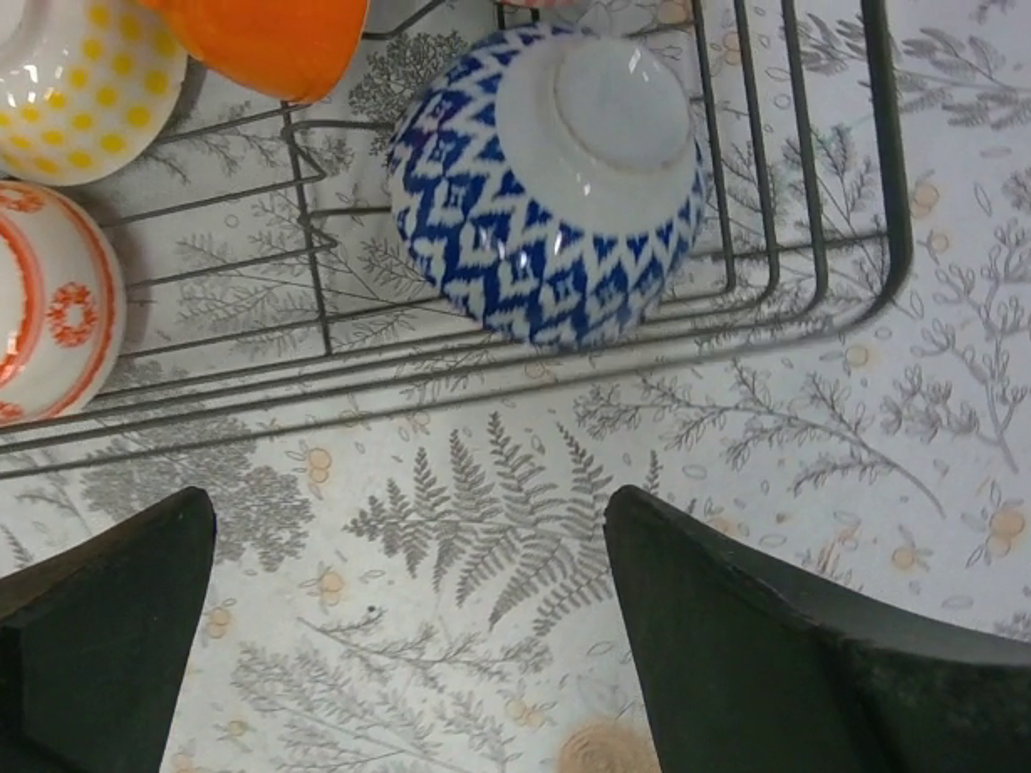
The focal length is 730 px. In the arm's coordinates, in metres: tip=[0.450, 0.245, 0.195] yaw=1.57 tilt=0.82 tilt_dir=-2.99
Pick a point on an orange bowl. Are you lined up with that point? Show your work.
Orange bowl: at (279, 42)
Spot straight below the gripper: (479, 424)
Offset right in the picture ≈ -0.055 m
Offset up in the picture ≈ 0.129 m
Picture right, in the arm's axes = (cos(yaw), sin(yaw)) = (cos(1.57), sin(1.57)) = (0.001, 1.000)
Picture up, in the arm's axes = (-sin(yaw), cos(yaw)) = (-1.000, 0.001)
Move = offset right × picture right + offset up × picture up = -0.055 × (0.001, 1.000) + 0.129 × (-1.000, 0.001) = (-0.129, -0.055) m
Target = tip + move = (0.450, 0.245) + (-0.129, -0.055) = (0.321, 0.190) m
Distance to move = √((-0.129)² + (-0.055)²) = 0.140 m
Lined up (within 0.02 m)? 0.140 ≥ 0.02, so no
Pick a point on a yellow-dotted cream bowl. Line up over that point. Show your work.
Yellow-dotted cream bowl: at (52, 74)
Spot straight below the gripper: (479, 424)
Offset right in the picture ≈ -0.153 m
Offset up in the picture ≈ 0.136 m
Picture right, in the arm's axes = (cos(yaw), sin(yaw)) = (cos(1.57), sin(1.57)) = (0.001, 1.000)
Picture up, in the arm's axes = (-sin(yaw), cos(yaw)) = (-1.000, 0.001)
Move = offset right × picture right + offset up × picture up = -0.153 × (0.001, 1.000) + 0.136 × (-1.000, 0.001) = (-0.136, -0.153) m
Target = tip + move = (0.450, 0.245) + (-0.136, -0.153) = (0.314, 0.092) m
Distance to move = √((-0.136)² + (-0.153)²) = 0.205 m
Lined up before moving (within 0.02 m)? 0.205 ≥ 0.02, so no
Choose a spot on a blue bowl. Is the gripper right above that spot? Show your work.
Blue bowl: at (545, 151)
Spot straight below the gripper: (479, 424)
Offset right in the picture ≈ 0.028 m
Offset up in the picture ≈ 0.088 m
Picture right, in the arm's axes = (cos(yaw), sin(yaw)) = (cos(1.57), sin(1.57)) = (0.001, 1.000)
Picture up, in the arm's axes = (-sin(yaw), cos(yaw)) = (-1.000, 0.001)
Move = offset right × picture right + offset up × picture up = 0.028 × (0.001, 1.000) + 0.088 × (-1.000, 0.001) = (-0.088, 0.028) m
Target = tip + move = (0.450, 0.245) + (-0.088, 0.028) = (0.362, 0.273) m
Distance to move = √((-0.088)² + 0.028²) = 0.092 m
Lined up (within 0.02 m)? 0.092 ≥ 0.02, so no
